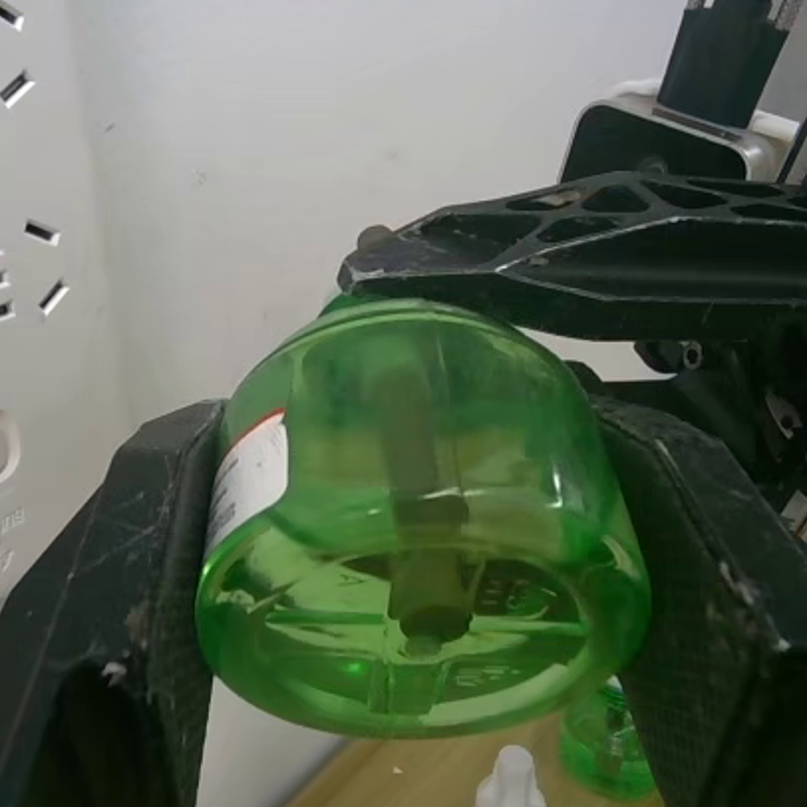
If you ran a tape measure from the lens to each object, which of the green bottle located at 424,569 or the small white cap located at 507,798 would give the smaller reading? The green bottle.
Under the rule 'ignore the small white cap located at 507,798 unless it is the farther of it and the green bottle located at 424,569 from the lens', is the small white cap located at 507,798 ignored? No.
